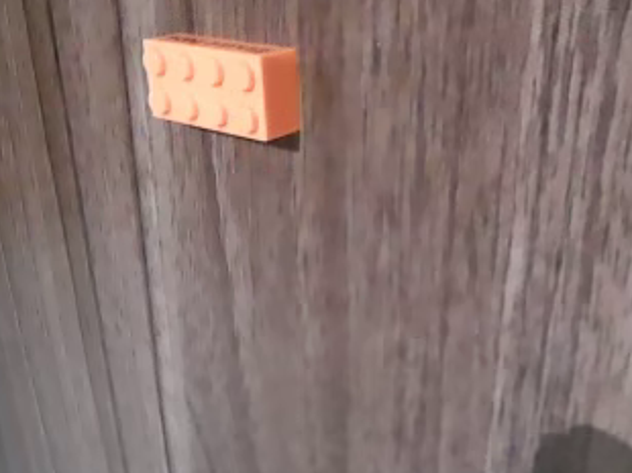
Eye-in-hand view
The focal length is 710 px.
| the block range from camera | 143 mm. |
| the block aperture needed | 18 mm. |
